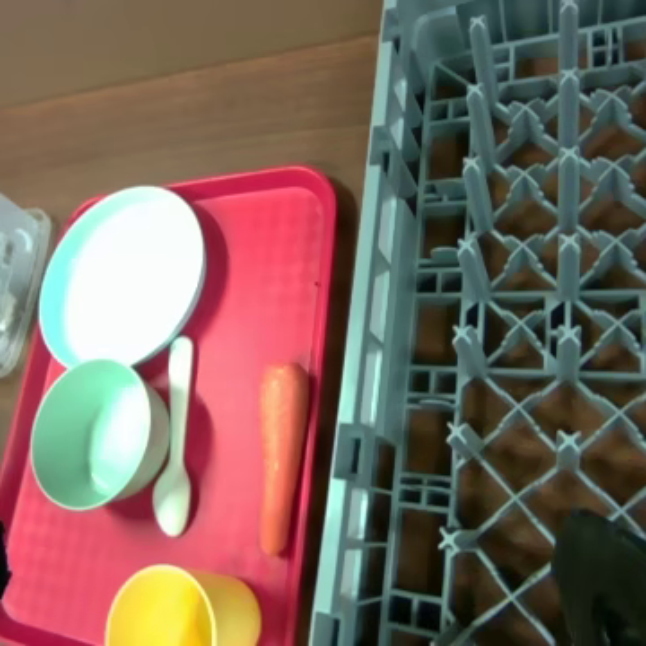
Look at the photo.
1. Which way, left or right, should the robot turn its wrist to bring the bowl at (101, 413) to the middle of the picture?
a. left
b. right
a
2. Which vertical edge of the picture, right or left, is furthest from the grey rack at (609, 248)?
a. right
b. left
b
